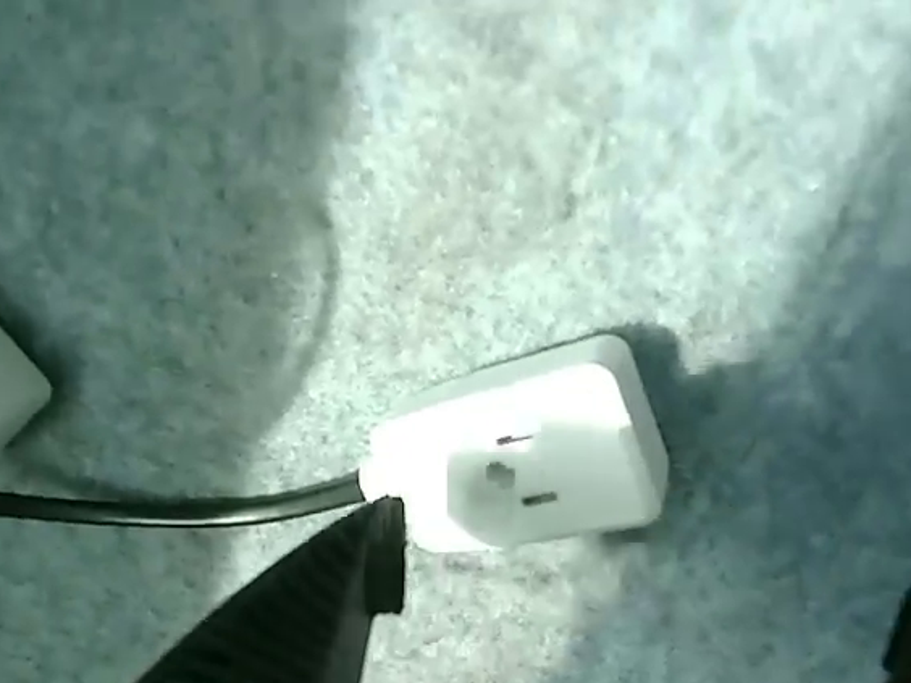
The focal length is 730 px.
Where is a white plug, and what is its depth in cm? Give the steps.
Position in the image: (540, 448)
Opposite edges: (484, 370), (534, 540)
Size in pixels = √((534 − 484)² + (540 − 370)²) = 177 px
Actual size ≈ 3.3 cm
Distance = focal length × actual size ÷ size in pixels = 730 × 3.3 ÷ 177 = 13.6 cm
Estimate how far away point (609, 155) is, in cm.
12.9
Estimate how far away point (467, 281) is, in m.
0.141
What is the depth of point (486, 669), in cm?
17.1
